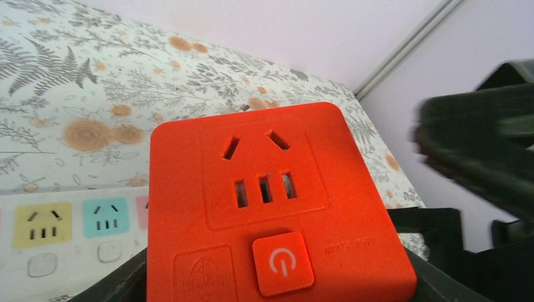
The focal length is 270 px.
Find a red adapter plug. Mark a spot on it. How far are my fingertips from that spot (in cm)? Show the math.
Where the fingertips would meet: at (273, 248), depth ≈ 9.5 cm
Red adapter plug: at (271, 229), depth ≈ 6.5 cm
Ahead = object depth − fingertip depth = 6.5 − 9.5 = -3.0 cm
Right of the fingertips ≈ -0.1 cm
Down from the fingertips ≈ -1.5 cm
Total distance = √(ahead² + right² + down²) = √((-3.0)² + (-0.1)² + (-1.5)²) = 3.4 cm
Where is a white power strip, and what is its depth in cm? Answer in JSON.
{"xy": [71, 236], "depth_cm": 21.2}
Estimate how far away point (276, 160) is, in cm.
7.4
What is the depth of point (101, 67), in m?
0.37
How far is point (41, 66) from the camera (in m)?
0.32
